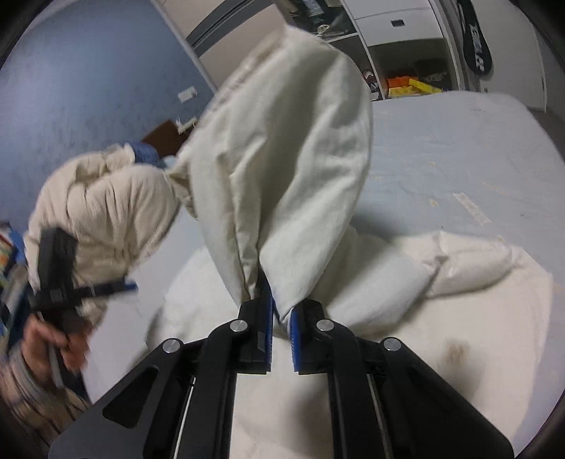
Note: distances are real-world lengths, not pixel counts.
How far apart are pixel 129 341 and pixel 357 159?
598mm

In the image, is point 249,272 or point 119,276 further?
point 119,276

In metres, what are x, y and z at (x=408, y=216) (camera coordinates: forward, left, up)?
(0.297, -0.198, 0.021)

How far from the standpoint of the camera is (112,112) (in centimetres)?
104.0

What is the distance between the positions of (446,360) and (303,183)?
0.629 feet

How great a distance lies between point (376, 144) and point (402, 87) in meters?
1.12

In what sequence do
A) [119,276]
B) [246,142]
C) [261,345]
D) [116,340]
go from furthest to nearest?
1. [119,276]
2. [116,340]
3. [246,142]
4. [261,345]

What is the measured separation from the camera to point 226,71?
139.9 centimetres

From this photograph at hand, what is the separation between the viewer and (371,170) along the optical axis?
41.9cm

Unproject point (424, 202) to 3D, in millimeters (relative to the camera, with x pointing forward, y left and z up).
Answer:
(298, -234, 47)

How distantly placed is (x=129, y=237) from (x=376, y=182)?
797mm

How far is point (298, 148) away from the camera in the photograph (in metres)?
0.10

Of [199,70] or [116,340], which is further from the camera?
[199,70]

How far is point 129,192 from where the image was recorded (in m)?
0.63

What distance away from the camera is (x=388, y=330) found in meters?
0.15

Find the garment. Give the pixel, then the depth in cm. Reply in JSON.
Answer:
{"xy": [290, 169], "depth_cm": 10.4}

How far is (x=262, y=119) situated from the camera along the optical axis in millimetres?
92

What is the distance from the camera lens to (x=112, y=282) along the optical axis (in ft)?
0.60
